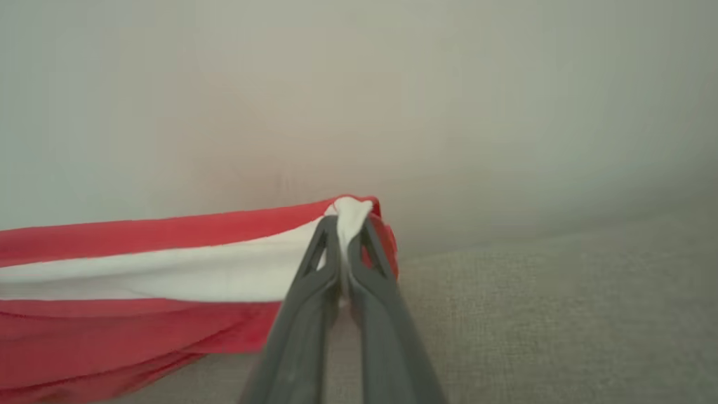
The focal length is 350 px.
the point at (169, 11) observed depth: 28.5 centimeters.
the wall seen at (357, 43) observed depth: 28.6 centimeters.
the point at (276, 136) observed depth: 34.3 centimeters.
the point at (49, 81) observed depth: 33.0 centimeters.
the point at (476, 360) observed depth: 14.7 centimeters.
